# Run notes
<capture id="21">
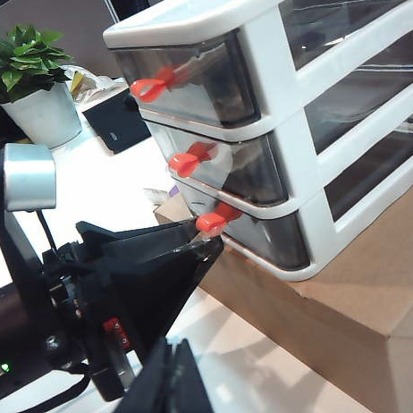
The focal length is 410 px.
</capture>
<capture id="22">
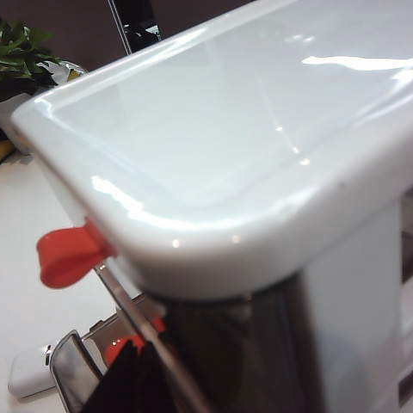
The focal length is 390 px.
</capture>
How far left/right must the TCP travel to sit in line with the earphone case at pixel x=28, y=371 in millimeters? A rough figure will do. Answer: 124 millimeters to the left.
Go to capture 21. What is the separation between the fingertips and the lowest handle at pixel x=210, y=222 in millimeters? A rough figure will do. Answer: 178 millimeters.
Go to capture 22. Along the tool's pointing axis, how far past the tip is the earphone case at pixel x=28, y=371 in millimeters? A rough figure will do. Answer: 152 millimeters.
